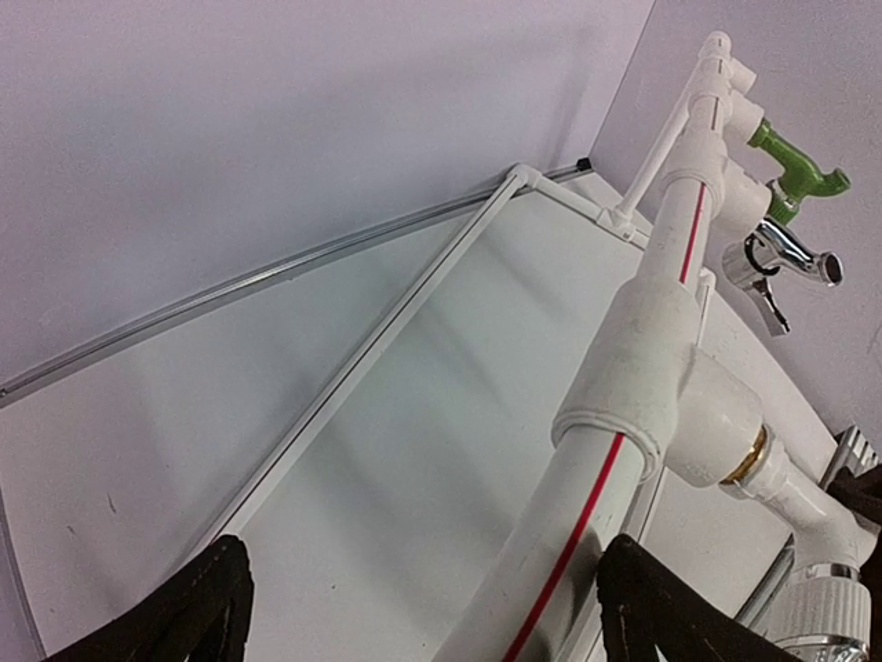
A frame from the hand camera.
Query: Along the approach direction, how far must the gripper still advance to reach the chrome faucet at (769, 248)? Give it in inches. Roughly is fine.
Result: 6 inches
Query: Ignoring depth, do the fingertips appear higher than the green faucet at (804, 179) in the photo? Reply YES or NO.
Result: NO
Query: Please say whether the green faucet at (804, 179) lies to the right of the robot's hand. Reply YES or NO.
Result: YES
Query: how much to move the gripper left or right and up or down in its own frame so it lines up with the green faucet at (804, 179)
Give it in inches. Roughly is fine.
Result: right 12 inches and up 3 inches
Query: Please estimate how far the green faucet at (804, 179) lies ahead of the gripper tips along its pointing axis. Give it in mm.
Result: 248 millimetres
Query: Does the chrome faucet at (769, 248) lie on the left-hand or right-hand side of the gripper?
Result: right
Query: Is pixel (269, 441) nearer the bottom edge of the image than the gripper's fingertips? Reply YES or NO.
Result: NO
